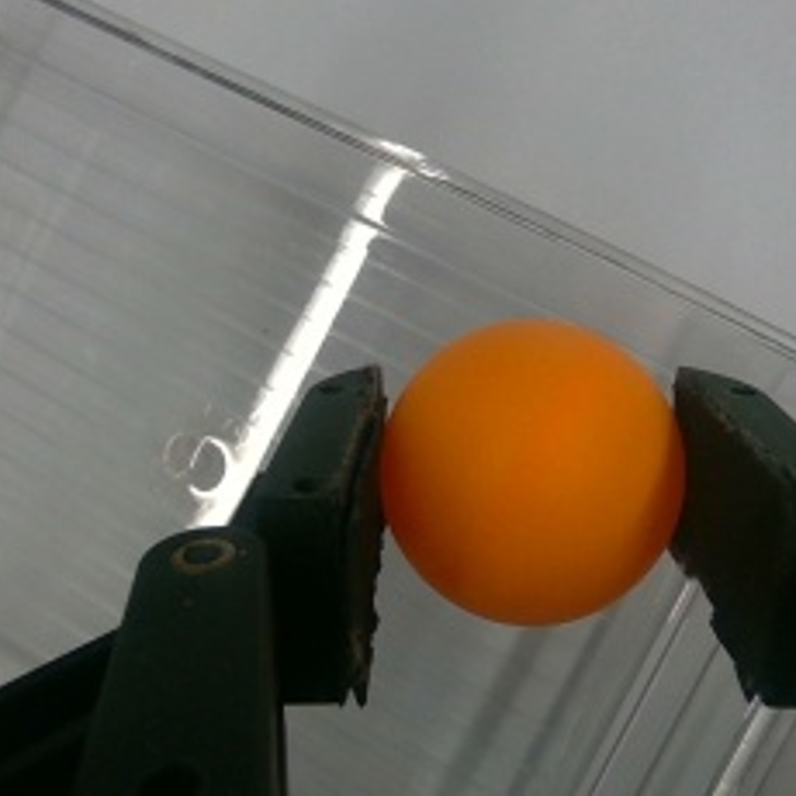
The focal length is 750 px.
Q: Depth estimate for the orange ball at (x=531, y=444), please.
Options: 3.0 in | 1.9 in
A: 3.0 in
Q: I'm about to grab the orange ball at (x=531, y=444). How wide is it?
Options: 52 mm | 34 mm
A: 34 mm
